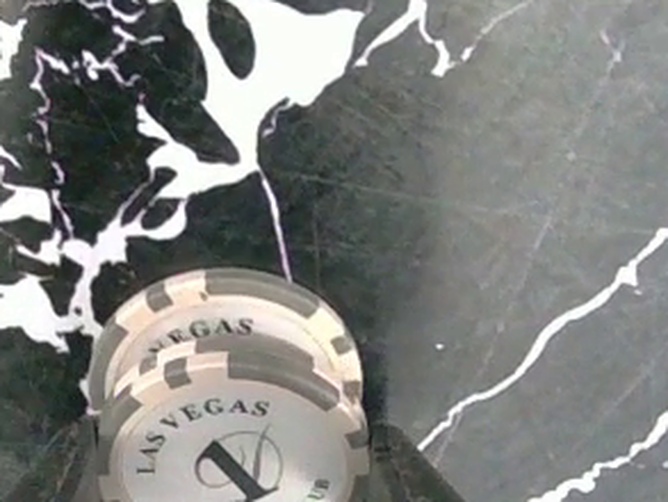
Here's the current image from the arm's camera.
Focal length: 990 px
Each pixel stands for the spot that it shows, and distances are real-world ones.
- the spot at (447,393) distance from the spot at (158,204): 5.3 centimeters
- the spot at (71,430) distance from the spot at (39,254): 2.5 centimeters
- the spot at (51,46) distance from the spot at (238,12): 2.3 centimeters
